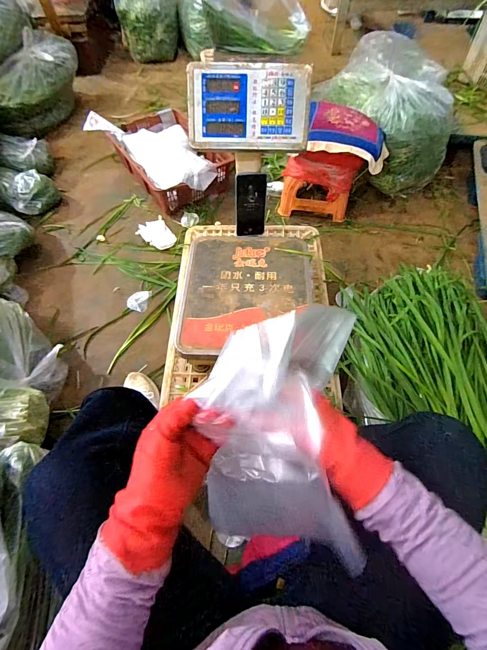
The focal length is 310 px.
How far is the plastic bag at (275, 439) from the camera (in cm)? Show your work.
Opposite edges: (342, 308), (354, 576)
Real size across the view ≈ 32.4 cm
Size in the image = √((354 - 342)² + (576 - 308)²) = 268 px
Distance = focal length × real size / size in the image = 310 × 32.4 / 268 = 37.5 cm
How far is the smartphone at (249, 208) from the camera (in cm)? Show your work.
Opposite edges: (251, 173), (251, 235)
Real size across the view ≈ 16.0 cm
Size in the image = 235 - 173 = 62 px
Distance = focal length × real size / size in the image = 310 × 16.0 / 62 = 80.0 cm
